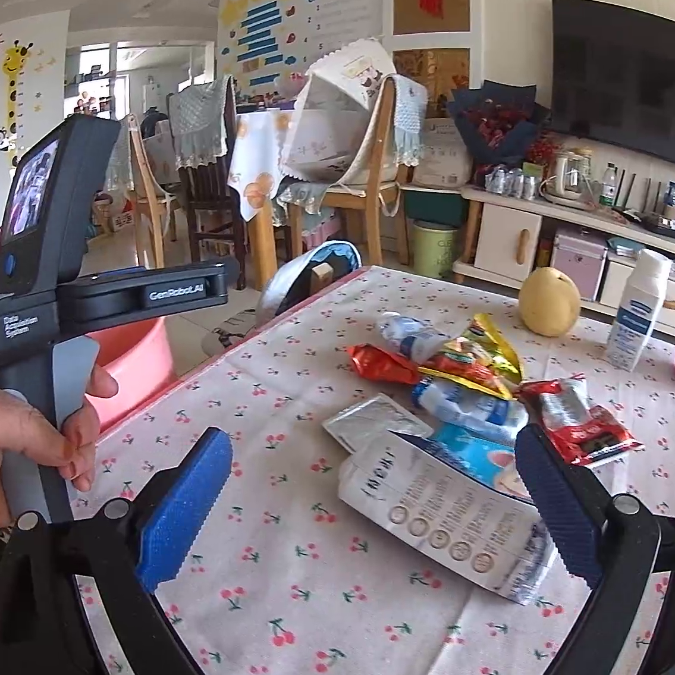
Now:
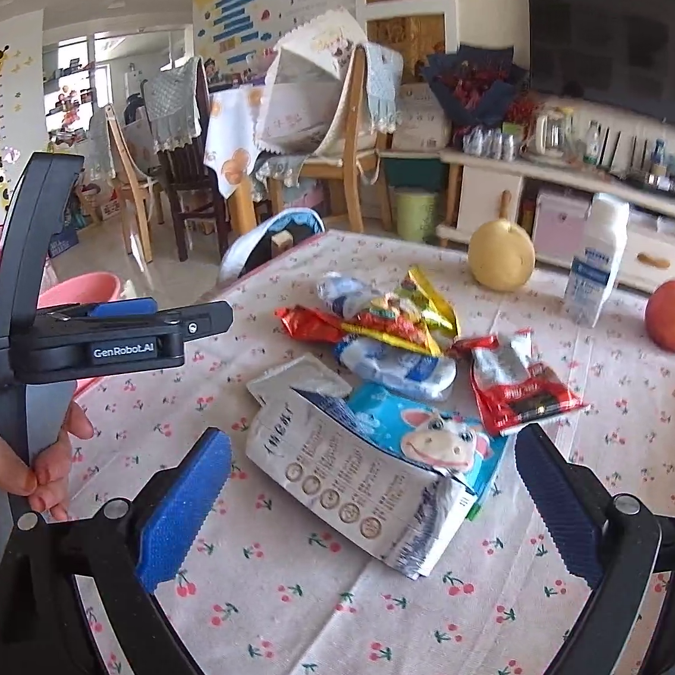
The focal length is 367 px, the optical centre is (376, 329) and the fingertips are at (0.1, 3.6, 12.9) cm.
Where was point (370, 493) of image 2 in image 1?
[481, 531]
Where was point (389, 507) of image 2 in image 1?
[500, 542]
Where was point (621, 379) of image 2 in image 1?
[660, 419]
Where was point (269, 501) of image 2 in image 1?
[364, 543]
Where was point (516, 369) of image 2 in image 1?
[579, 411]
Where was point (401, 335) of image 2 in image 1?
[477, 379]
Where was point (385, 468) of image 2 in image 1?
[498, 507]
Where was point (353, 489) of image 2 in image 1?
[462, 528]
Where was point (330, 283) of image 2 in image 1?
[394, 323]
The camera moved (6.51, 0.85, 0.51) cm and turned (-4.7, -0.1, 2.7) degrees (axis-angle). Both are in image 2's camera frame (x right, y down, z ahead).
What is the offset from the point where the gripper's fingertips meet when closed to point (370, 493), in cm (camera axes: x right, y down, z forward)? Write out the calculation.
Match in image 1: (481, 531)
Lens distortion: too large to triangulate
Depth ~ 17.5 cm
Right of the camera ~ -0.3 cm
Down from the camera ~ 8.4 cm
Offset = (right, down, depth) - fingertips = (-0.3, 8.4, 17.5) - (0.1, 3.6, 12.9) = (-0.4, 4.8, 4.6) cm
Between the fingers? no
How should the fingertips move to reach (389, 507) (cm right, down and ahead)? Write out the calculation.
Match in image 1: (500, 542)
Lens distortion: too large to triangulate
Depth ~ 16.7 cm
Right of the camera ~ 0.6 cm
Down from the camera ~ 8.8 cm
Offset = (right, down, depth) - fingertips = (0.6, 8.8, 16.7) - (0.1, 3.6, 12.9) = (0.5, 5.2, 3.8) cm
Between the fingers? no
